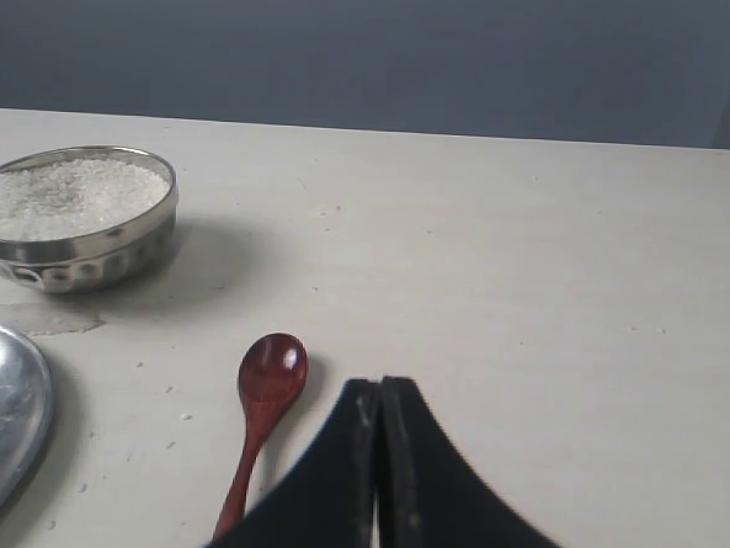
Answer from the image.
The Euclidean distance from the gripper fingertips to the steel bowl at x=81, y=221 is 0.355m.
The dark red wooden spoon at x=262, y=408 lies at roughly 0.329m from the camera.
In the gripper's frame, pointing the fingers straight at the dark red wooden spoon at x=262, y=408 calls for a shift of 0.063m left and 0.119m down.
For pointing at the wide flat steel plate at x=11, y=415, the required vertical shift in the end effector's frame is down.
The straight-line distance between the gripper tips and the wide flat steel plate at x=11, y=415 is 0.291m.
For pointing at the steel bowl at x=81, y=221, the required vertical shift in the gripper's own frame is down.
